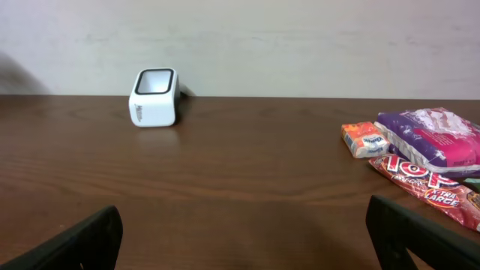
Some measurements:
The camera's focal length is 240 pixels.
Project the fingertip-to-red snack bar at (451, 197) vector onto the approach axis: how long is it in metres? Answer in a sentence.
In the pointing direction, the distance still to close between the jaws and the red snack bar is 0.167 meters.
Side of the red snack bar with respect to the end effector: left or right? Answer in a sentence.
For alignment with the red snack bar, the direction of travel is right.
